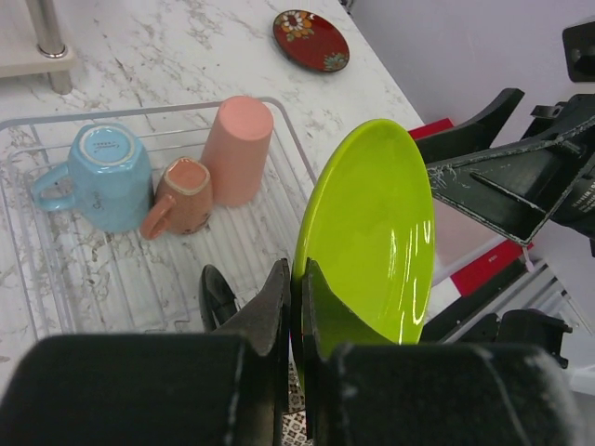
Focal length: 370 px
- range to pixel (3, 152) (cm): 43
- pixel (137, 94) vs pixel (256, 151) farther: pixel (137, 94)
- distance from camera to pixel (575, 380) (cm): 40
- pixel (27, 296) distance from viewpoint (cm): 38
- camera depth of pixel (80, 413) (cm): 3
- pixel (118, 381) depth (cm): 3
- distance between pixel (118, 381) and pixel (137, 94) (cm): 58
